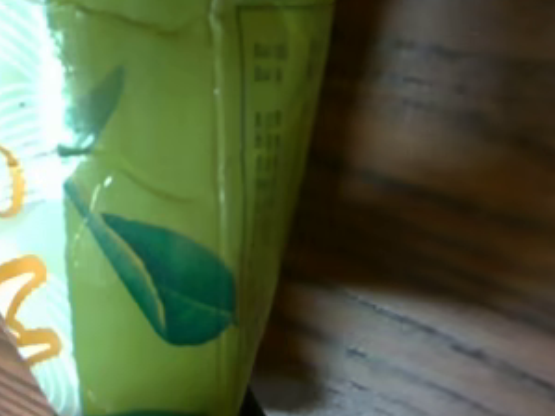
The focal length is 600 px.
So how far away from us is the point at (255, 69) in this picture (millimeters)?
61 mm.
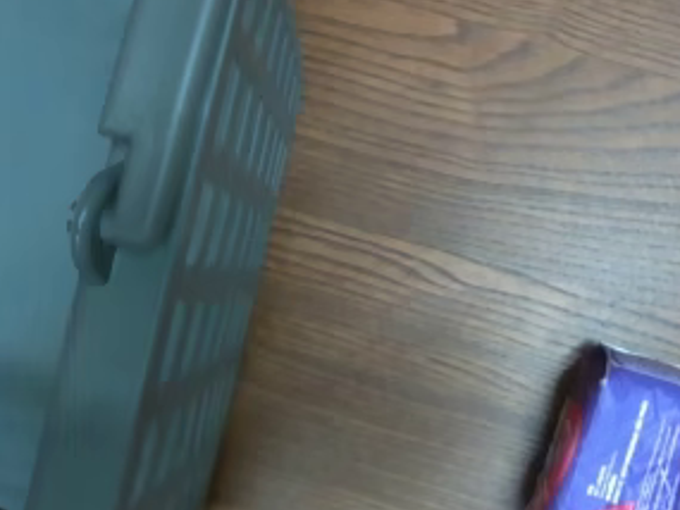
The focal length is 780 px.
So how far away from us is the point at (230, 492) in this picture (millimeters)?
416 mm.
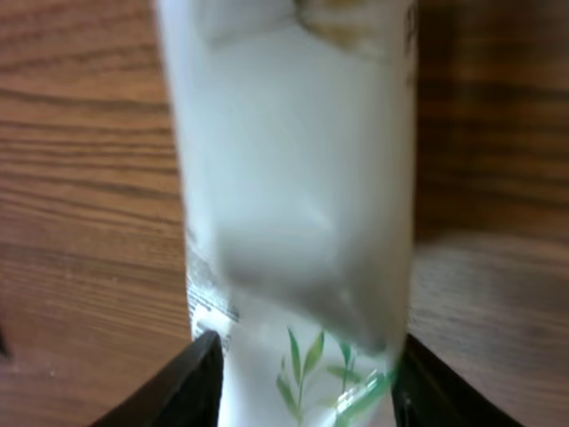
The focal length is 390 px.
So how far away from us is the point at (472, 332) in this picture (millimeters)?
116 mm.
